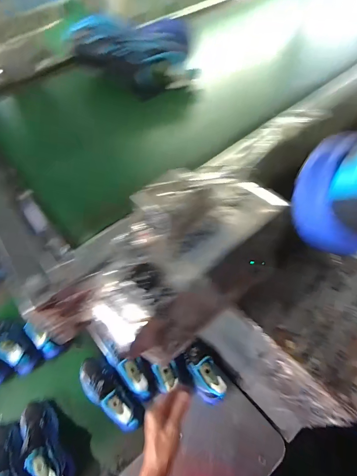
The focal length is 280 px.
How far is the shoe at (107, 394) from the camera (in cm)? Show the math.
Edge pixels: (82, 362), (137, 429)
Physical size across the line of sight ~ 23.6 cm
Size in pixels = sqrt((137 - 82)**2 + (429 - 362)**2) = 87 px
Distance = focal length * physical size / size in pixels = 280 * 23.6 / 87 = 76.0 cm
